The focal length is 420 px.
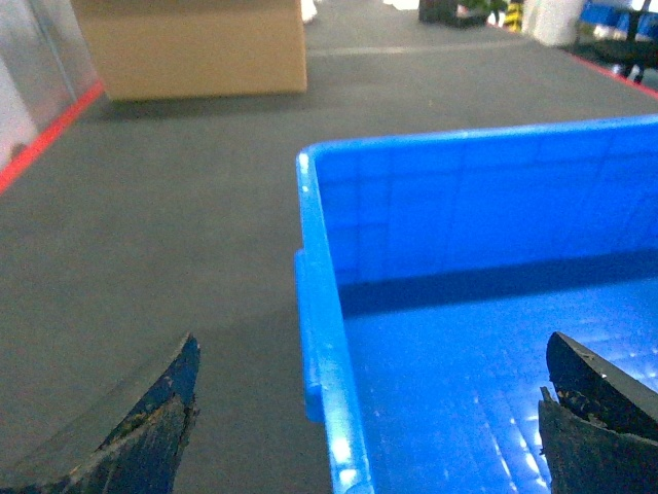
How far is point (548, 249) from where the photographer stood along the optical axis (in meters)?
0.450

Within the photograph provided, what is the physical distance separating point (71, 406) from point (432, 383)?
31.2 centimetres

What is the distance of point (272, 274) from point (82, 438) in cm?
40.9

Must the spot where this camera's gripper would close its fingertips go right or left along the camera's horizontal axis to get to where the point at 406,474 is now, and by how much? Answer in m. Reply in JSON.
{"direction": "right", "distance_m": 0.041}

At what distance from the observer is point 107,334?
0.417 meters

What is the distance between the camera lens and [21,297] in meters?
0.463

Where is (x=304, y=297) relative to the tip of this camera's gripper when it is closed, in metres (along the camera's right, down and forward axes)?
(-0.028, 0.001, 0.139)

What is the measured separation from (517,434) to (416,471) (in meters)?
0.086

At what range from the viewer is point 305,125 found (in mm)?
822

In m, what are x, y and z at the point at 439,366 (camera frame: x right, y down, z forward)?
(0.090, 0.097, 0.369)

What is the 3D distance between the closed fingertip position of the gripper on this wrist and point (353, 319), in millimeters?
309

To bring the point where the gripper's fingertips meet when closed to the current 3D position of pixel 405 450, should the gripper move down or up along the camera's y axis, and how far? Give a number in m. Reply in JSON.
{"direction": "down", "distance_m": 0.124}

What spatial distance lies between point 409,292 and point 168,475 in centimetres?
36.2

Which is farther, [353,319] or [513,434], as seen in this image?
[353,319]

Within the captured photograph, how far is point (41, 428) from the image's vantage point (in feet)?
1.126

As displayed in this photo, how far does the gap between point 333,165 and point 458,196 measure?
0.123m

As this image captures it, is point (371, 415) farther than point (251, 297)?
No

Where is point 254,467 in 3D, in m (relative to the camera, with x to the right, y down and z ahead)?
(-0.063, 0.159, 0.313)

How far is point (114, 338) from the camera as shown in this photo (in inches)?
16.32

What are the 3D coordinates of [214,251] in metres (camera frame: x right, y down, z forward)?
(-0.154, -0.007, 0.517)

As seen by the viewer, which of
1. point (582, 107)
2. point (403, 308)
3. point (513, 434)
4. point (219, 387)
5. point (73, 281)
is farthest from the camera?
point (582, 107)

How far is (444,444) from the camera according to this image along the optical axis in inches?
12.49

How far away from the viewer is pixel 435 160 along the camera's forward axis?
36.0 cm

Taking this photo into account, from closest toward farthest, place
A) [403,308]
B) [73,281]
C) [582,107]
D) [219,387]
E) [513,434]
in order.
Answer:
[513,434] → [219,387] → [403,308] → [73,281] → [582,107]

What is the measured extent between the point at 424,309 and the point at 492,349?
0.242ft

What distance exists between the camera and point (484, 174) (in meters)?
0.376

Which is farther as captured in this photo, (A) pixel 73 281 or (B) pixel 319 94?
(B) pixel 319 94
